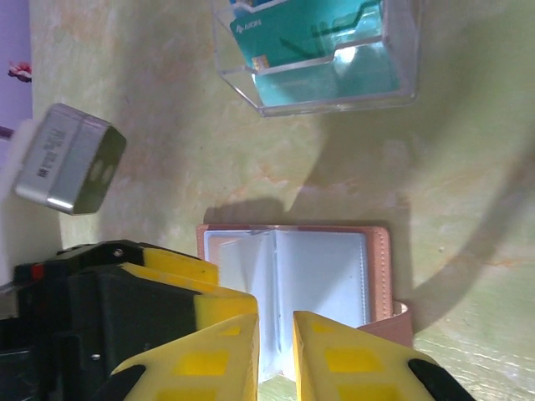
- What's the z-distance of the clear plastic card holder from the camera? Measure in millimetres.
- 185 millimeters
